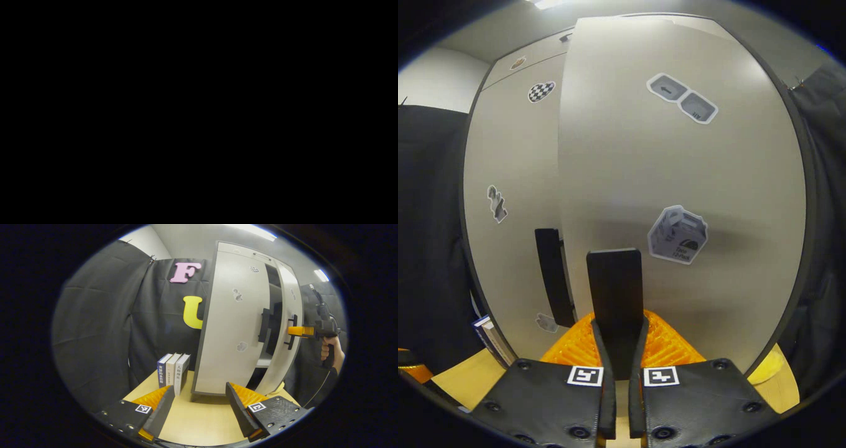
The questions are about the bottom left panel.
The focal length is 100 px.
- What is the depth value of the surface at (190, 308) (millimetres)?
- 820 mm
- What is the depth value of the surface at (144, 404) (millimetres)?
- 75 mm
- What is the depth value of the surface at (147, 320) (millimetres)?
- 833 mm
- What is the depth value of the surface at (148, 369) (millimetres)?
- 910 mm
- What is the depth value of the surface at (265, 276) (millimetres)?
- 301 mm
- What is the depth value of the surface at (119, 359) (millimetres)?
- 676 mm
